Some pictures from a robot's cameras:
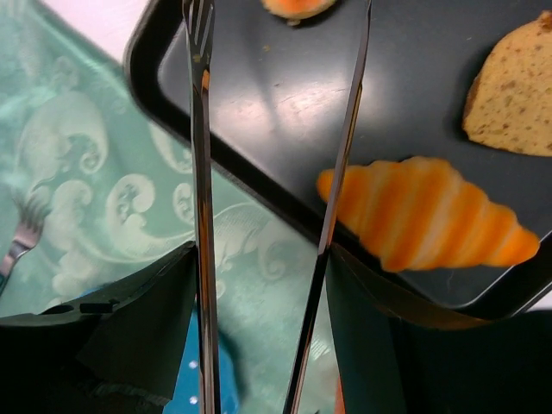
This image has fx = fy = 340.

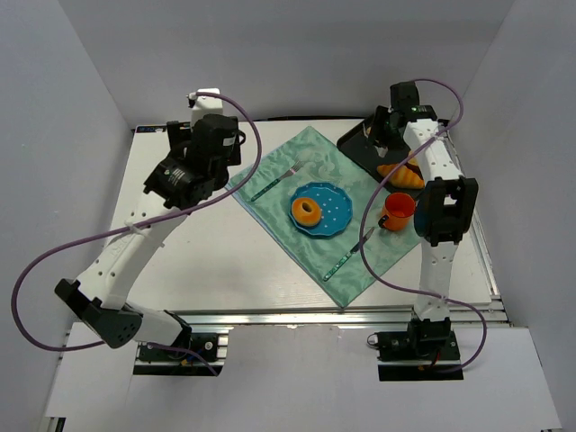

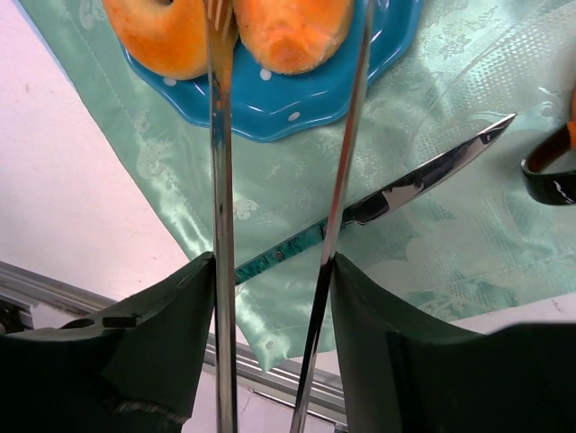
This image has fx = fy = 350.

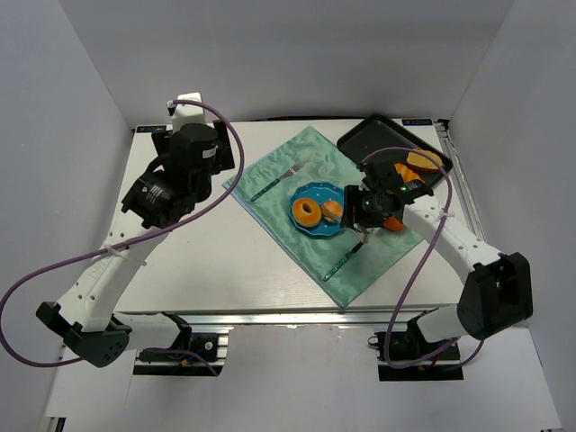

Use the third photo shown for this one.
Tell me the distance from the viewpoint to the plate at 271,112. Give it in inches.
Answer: approximately 8.8 inches
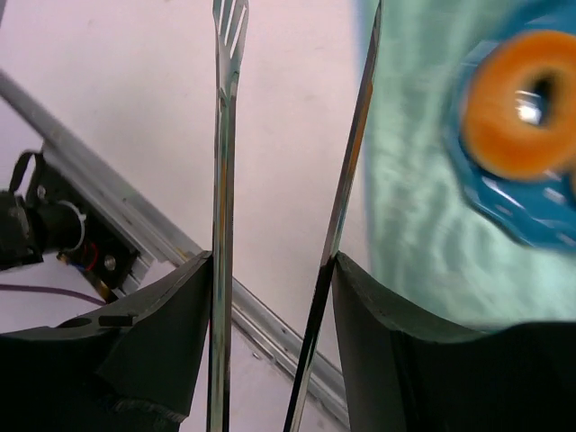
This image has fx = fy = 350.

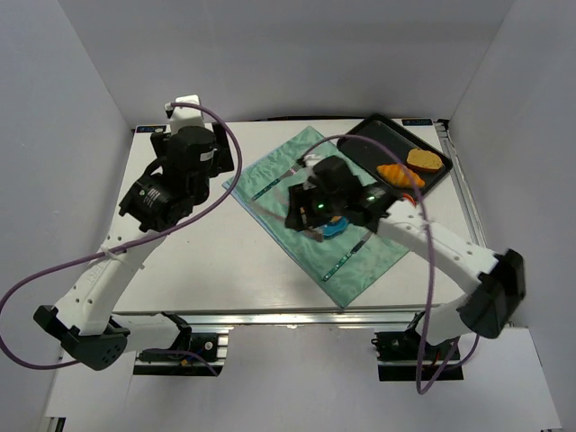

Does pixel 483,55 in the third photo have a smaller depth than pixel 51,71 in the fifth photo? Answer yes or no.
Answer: yes
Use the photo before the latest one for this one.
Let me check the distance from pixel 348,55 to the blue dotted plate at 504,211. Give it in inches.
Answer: approximately 7.2 inches
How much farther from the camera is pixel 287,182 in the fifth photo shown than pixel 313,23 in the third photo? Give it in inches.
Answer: 7.2 inches
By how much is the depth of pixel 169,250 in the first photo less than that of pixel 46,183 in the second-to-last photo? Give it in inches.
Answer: 7.2 inches
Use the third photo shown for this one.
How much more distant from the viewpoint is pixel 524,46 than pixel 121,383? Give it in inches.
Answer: approximately 4.5 inches
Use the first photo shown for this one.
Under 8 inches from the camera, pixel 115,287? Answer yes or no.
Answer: yes
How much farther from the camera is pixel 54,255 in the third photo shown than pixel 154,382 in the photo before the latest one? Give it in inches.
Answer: 11.1 inches
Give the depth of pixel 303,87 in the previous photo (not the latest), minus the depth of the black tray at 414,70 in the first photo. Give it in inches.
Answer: 4.0 inches
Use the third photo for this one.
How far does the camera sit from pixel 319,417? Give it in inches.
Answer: approximately 13.2 inches
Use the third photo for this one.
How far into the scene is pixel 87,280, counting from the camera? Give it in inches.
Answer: approximately 14.4 inches
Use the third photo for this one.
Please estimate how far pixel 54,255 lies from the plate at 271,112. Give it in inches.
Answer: approximately 11.6 inches
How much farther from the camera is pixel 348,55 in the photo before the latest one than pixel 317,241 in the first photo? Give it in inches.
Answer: 2.3 inches
